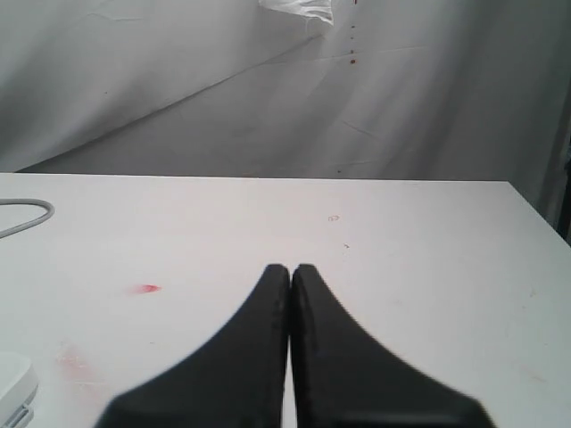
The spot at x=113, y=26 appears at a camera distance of 866 mm.
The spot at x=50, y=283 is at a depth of 459 mm.
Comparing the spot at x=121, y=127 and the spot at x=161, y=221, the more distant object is the spot at x=121, y=127.
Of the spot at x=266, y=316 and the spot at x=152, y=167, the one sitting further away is the spot at x=152, y=167.
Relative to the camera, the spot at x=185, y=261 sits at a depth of 498 mm.
